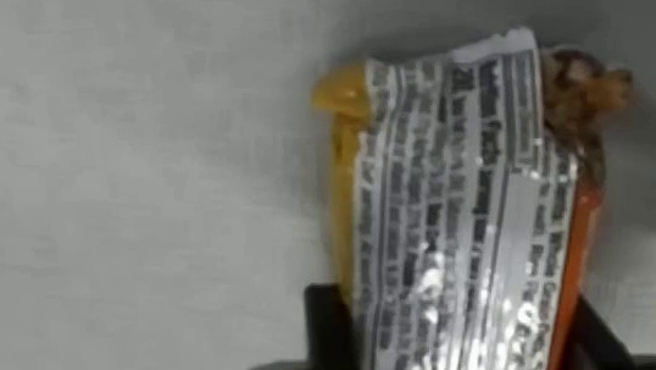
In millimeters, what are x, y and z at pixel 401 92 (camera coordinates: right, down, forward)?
(12, -15, 144)

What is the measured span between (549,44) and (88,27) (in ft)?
0.267

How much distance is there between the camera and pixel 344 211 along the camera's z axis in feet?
0.491

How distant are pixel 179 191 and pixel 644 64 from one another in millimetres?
87

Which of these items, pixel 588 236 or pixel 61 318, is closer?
pixel 588 236

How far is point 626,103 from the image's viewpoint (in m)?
0.154

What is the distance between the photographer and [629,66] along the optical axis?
15.1cm

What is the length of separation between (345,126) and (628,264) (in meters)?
0.062

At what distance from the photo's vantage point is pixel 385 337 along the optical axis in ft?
0.488

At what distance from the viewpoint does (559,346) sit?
145mm

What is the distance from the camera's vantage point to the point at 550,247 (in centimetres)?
13.9

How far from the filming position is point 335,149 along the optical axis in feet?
0.488

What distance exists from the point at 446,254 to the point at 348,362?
0.076 feet

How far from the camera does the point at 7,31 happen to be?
0.166m

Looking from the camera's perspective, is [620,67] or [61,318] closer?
[620,67]

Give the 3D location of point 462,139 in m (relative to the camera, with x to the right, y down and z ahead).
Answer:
(0.020, -0.007, 0.138)

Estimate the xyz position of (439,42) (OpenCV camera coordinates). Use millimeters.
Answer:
(19, -24, 154)

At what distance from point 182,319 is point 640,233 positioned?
9.4 centimetres

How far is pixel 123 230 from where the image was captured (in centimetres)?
18.2
